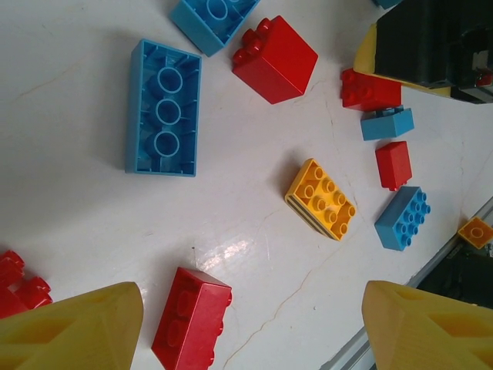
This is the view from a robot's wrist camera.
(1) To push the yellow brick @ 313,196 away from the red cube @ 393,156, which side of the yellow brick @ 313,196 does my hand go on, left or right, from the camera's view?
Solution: right
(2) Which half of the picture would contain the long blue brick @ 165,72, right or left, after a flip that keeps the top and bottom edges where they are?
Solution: right
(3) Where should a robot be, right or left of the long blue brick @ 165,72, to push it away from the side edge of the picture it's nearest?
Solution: left
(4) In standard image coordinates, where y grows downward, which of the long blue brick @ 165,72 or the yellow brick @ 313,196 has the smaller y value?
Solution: the long blue brick
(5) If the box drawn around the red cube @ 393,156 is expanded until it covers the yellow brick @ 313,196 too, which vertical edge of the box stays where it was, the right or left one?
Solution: right
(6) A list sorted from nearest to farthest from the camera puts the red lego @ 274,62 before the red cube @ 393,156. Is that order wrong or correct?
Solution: correct
